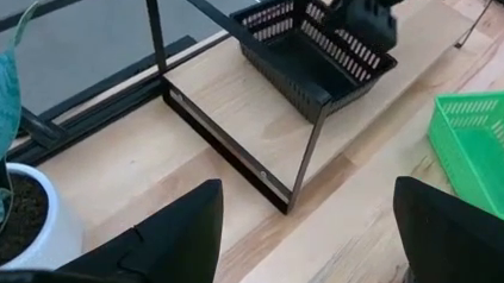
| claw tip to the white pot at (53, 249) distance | 27 cm. |
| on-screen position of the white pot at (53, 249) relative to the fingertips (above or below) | Below. |
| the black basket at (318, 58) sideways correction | Right 4 cm. |
